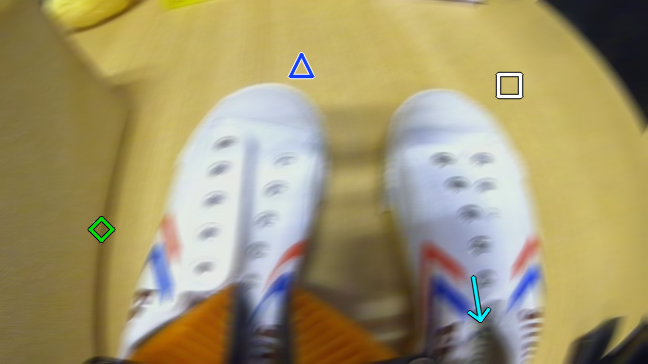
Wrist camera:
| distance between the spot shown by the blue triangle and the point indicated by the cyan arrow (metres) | 0.254 |
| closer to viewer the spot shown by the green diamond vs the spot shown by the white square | spot shown by the green diamond |
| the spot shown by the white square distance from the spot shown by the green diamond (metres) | 0.373 |
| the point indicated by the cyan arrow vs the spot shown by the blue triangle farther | spot shown by the blue triangle |
